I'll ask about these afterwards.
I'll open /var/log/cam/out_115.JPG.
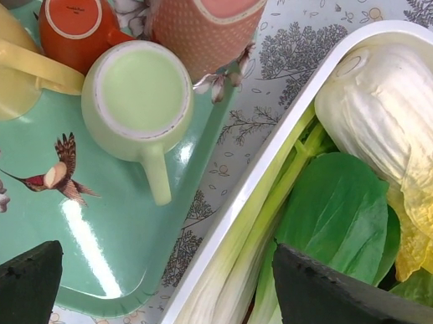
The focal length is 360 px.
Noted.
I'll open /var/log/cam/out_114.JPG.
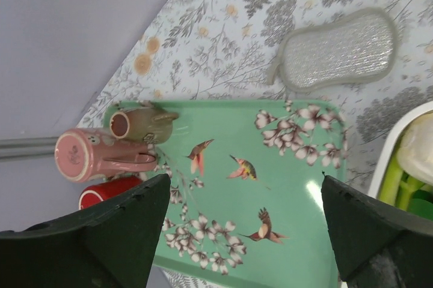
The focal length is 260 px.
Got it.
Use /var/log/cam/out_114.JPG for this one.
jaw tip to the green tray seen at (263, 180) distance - 25.8cm
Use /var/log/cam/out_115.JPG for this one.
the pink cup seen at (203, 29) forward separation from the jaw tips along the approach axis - 14.2cm
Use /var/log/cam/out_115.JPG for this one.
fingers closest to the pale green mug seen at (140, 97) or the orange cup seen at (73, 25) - the pale green mug
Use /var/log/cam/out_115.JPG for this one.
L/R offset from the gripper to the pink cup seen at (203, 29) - 2.2cm to the right
